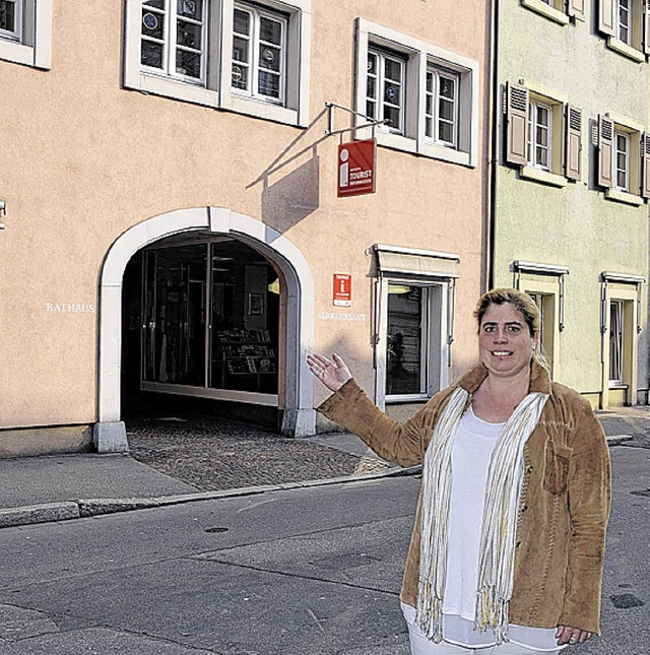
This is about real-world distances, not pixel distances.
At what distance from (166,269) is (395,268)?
3.95 meters

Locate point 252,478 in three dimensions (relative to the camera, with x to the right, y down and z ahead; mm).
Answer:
(-812, 1691, 11570)

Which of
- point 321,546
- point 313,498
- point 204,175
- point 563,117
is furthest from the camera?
point 563,117

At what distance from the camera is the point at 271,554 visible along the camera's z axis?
7527 millimetres

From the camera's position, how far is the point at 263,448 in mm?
13539

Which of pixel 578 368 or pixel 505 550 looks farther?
pixel 578 368

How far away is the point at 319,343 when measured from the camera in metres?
14.9

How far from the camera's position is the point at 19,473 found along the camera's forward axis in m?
10.7

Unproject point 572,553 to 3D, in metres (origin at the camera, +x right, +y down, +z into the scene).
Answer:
(0.75, 0.68, 3.13)

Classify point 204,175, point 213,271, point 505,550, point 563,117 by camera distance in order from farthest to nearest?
1. point 563,117
2. point 213,271
3. point 204,175
4. point 505,550

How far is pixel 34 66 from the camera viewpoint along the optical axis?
1168cm

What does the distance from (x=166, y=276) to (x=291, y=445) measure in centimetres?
466

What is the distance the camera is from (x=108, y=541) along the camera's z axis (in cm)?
814

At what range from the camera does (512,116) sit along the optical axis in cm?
1795

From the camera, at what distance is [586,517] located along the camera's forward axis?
3.13 m

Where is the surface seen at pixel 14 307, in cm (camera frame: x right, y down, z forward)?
(-347, -23, 1157)

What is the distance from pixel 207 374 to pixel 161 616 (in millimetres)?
10941

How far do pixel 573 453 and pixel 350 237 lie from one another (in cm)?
1230

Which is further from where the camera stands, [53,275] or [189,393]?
[189,393]

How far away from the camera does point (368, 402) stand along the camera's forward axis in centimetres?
362

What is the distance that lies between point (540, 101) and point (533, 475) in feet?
56.8

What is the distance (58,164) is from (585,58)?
478 inches
